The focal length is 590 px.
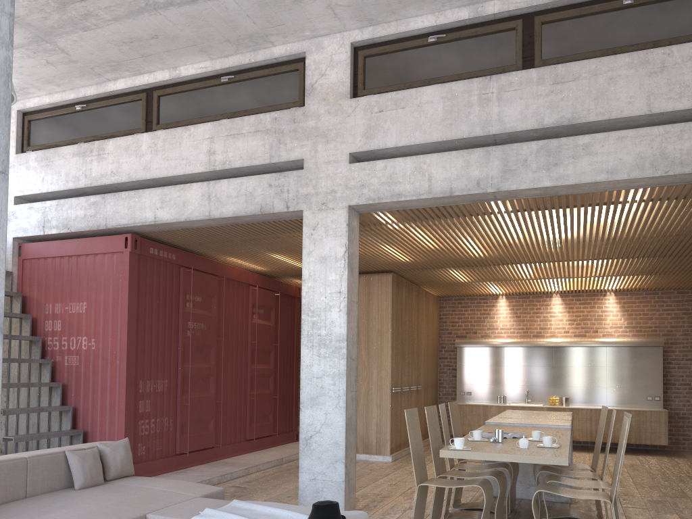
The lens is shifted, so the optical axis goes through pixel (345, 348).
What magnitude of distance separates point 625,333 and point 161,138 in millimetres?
9863

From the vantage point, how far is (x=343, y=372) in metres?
6.15

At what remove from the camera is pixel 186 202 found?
6.96m

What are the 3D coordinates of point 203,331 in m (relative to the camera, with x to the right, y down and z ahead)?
(-2.11, -0.26, 8.81)

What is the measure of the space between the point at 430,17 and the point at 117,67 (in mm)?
3771

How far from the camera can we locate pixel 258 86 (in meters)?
6.78

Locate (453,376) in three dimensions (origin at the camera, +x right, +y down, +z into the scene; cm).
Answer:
(248, 63, 1363)

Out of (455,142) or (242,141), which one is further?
(242,141)

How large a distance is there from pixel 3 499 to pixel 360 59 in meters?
5.37

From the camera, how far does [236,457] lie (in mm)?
9511

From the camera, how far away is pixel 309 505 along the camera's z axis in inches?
245

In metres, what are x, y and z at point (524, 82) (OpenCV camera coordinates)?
(1.69, -2.52, 5.60)

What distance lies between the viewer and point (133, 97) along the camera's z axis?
24.3 ft

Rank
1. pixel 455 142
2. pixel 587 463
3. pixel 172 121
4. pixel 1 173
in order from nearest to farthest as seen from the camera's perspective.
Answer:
1. pixel 1 173
2. pixel 455 142
3. pixel 172 121
4. pixel 587 463

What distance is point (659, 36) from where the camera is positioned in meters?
5.29

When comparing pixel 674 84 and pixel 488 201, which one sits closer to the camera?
pixel 674 84

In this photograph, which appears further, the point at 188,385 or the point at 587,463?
the point at 587,463

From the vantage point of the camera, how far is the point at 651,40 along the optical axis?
5.32 metres

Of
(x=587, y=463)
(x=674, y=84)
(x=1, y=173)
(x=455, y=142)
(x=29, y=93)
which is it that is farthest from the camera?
(x=587, y=463)

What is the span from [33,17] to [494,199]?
5.09 meters

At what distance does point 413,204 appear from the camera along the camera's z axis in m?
6.13

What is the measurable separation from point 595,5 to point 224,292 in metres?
5.98

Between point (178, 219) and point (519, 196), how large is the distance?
3858 millimetres
